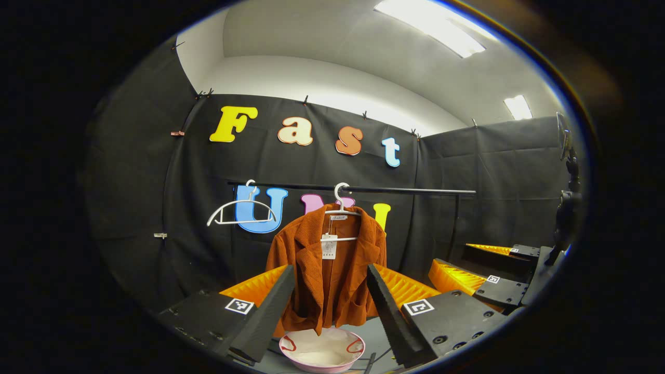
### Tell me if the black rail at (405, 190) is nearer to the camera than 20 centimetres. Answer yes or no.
No

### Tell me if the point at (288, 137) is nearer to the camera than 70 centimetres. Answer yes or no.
No

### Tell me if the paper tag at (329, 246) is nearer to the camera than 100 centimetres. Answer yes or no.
Yes

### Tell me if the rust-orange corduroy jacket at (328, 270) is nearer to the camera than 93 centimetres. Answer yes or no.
Yes

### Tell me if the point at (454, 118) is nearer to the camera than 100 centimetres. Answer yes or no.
No

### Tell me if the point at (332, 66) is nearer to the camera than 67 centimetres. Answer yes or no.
No

